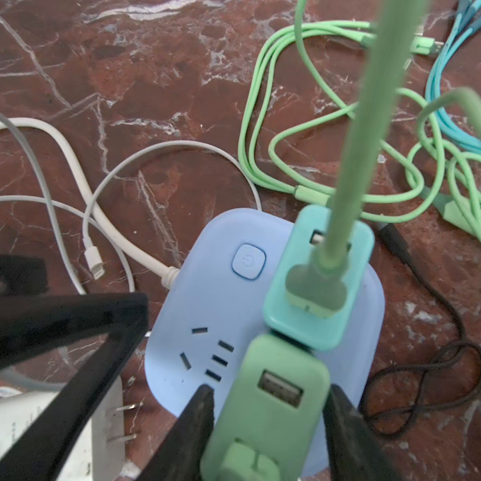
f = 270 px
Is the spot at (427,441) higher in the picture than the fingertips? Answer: No.
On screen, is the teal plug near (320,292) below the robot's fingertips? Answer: No.
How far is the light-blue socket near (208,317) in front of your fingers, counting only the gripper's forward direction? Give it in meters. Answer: About 0.039 meters, forward only.
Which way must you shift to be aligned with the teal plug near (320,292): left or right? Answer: Right, that's it.
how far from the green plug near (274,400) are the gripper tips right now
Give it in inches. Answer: Looks like 0.8 inches.
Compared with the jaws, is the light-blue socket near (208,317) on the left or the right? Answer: left
